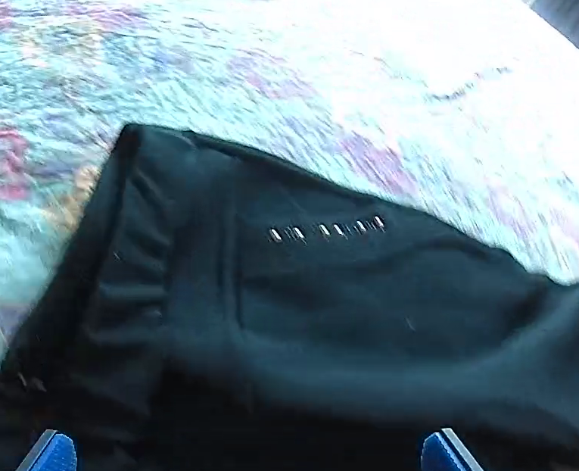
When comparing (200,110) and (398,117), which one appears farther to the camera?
(398,117)

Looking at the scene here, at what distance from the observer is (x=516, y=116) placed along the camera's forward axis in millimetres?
636

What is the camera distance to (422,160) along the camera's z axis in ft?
1.356

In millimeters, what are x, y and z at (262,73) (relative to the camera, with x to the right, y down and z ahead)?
(-21, -139, 381)

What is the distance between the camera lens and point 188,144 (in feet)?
0.894

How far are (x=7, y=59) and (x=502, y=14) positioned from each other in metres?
1.163

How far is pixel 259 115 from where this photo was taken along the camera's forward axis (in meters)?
0.347

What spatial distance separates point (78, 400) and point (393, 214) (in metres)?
0.234

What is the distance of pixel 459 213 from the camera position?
15.41 inches

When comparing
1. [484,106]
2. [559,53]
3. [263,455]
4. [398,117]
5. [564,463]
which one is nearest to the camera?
[263,455]

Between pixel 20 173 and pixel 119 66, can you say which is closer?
pixel 20 173

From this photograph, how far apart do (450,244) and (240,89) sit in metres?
0.197

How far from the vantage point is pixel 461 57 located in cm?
66.6

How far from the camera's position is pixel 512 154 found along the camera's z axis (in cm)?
53.7

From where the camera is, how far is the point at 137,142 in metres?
0.250

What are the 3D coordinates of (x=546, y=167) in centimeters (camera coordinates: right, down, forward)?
(36.1, -10.7, 58.3)

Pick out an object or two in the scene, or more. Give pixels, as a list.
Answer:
- pants (322, 407)
- waistband (126, 272)

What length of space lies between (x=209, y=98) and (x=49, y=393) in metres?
0.238
